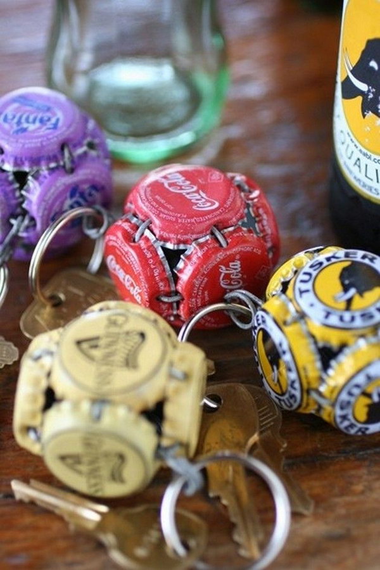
- How wide does the hand have to open to take the bottle cap keychain at [110, 398]?
[a] 1.2 centimetres
[b] 2.4 centimetres
[c] 4.8 centimetres
[d] 9.4 centimetres
- c
- I need the length of the metal key ring at [200, 315].
[a] 11.3 centimetres
[b] 5.7 centimetres
[c] 2.9 centimetres
- c
